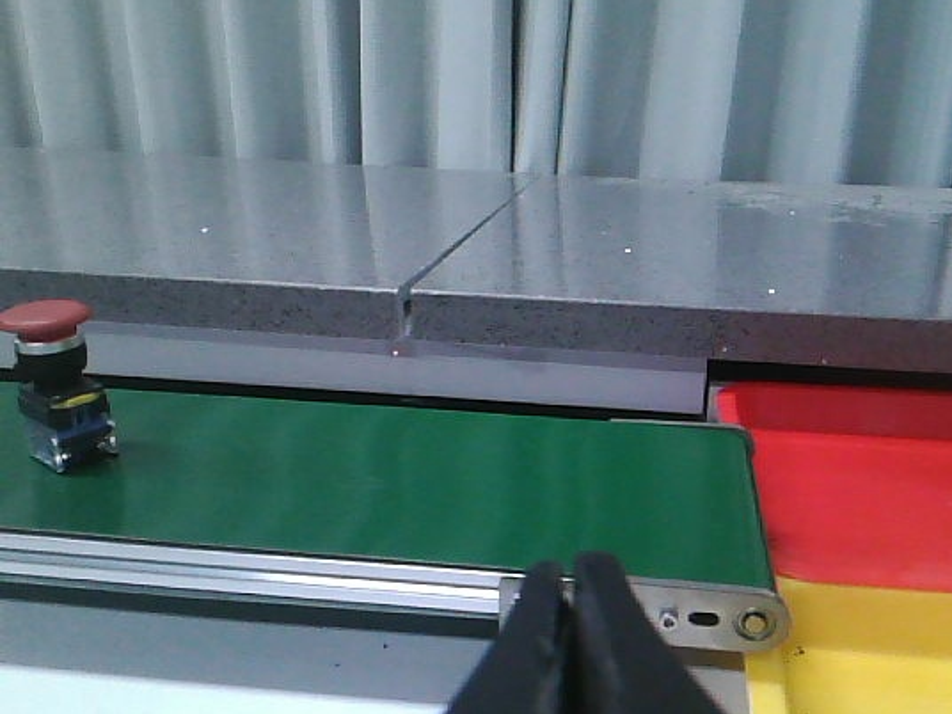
in the image, relative to the yellow tray at pixel <936, 711>, is the red button at pixel <45, 320> left or right?
=> left
Should the yellow tray at pixel <936, 711> go down or up in the frame in order to reach the red button at pixel <45, 320>?
=> up
